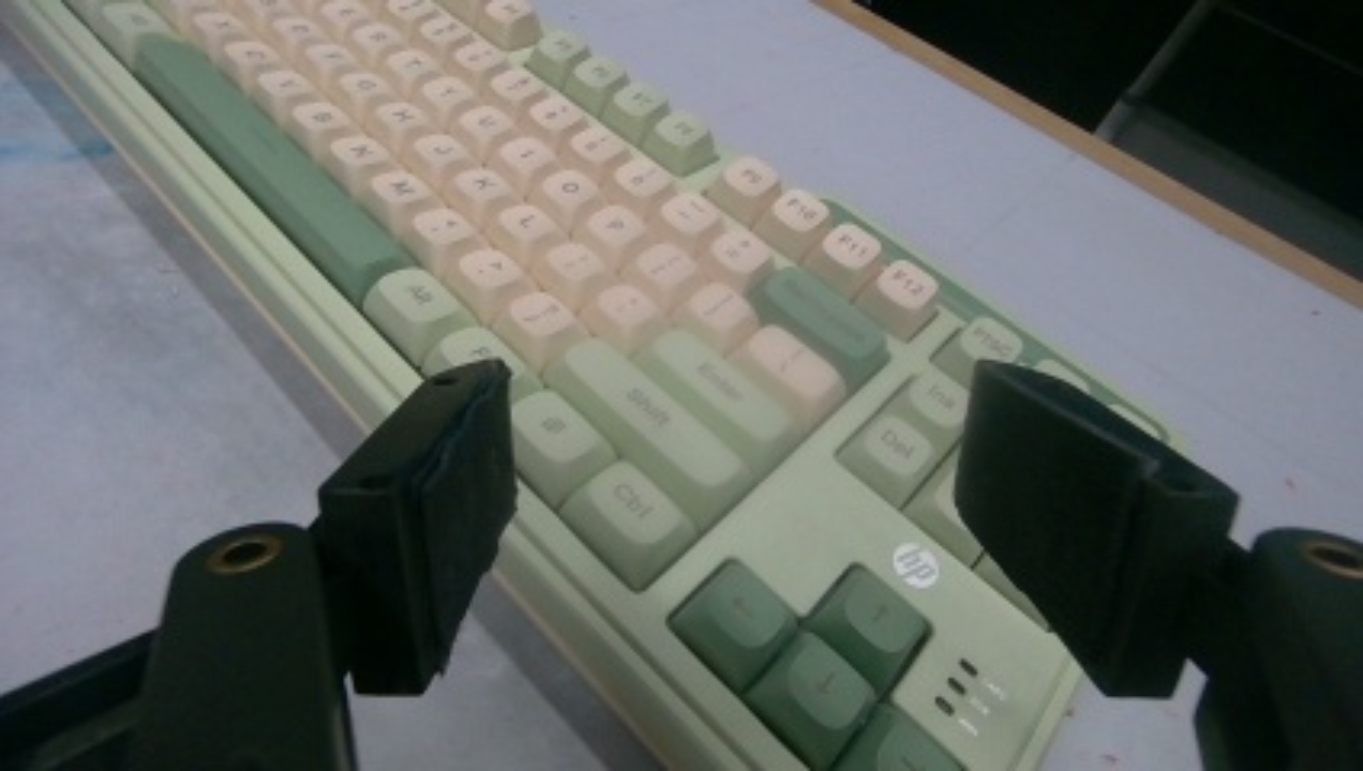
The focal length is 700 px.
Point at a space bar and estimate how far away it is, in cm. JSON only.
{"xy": [303, 200], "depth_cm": 17.2}
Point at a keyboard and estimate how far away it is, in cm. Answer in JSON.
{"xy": [461, 200], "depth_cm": 18.7}
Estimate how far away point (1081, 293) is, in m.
0.284
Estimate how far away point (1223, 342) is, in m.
0.284
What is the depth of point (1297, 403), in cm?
26.8
